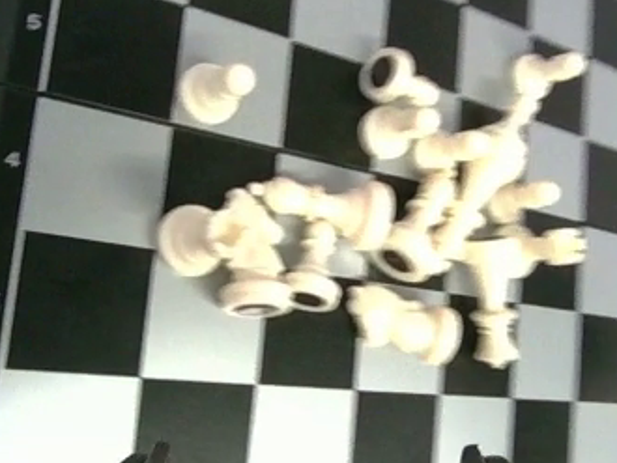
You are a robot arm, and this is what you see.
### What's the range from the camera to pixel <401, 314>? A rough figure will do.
0.21 m

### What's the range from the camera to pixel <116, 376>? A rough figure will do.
0.18 m

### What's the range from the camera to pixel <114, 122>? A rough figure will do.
0.18 m

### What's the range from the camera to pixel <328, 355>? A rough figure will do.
0.21 m

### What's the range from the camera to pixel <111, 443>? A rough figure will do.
0.17 m

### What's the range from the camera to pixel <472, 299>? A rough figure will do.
0.23 m

